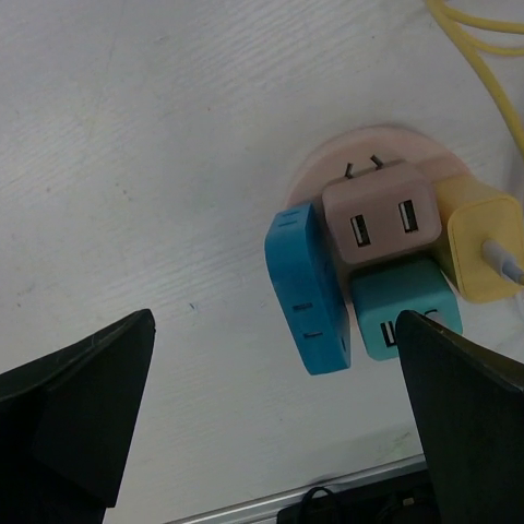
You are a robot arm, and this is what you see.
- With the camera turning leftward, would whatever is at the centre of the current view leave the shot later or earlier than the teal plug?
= later
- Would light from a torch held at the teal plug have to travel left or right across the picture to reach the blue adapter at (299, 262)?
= left
